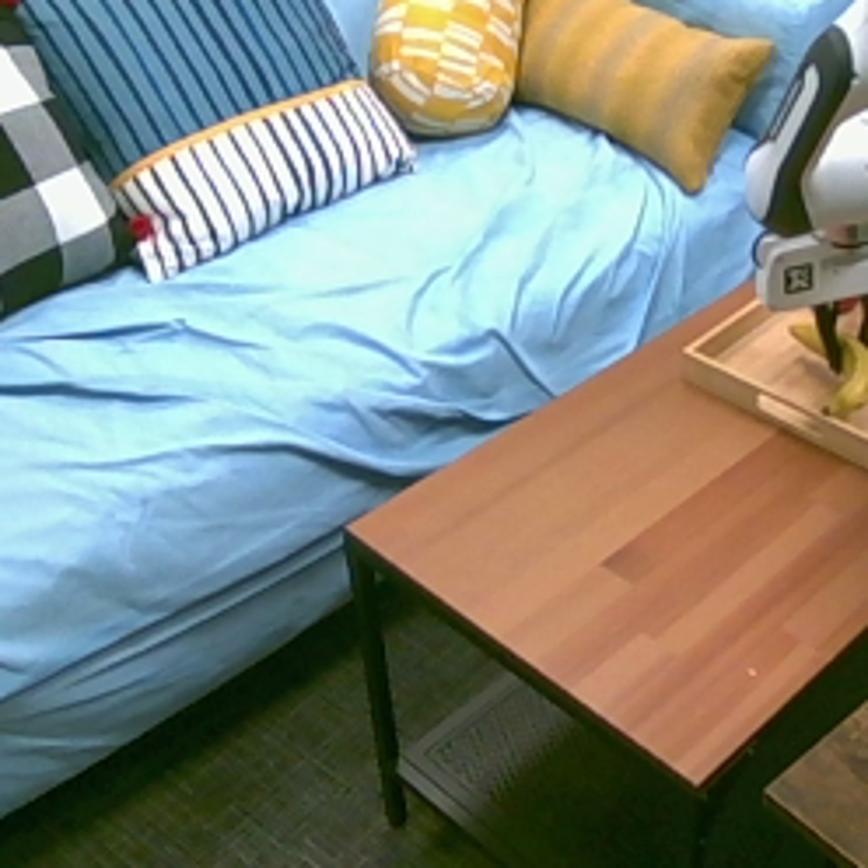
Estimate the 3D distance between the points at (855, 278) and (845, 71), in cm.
36.4
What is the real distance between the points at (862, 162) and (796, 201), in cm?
7.3
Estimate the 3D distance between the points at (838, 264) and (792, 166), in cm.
23.4
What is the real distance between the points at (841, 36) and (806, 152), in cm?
11.4
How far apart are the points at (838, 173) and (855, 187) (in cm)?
2.1
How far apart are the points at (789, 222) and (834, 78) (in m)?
0.164
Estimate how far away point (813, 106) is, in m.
1.173
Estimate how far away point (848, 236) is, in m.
1.394
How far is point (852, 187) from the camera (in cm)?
125.5
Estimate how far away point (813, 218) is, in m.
1.257
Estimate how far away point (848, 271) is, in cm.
144.1
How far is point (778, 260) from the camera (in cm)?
141.3
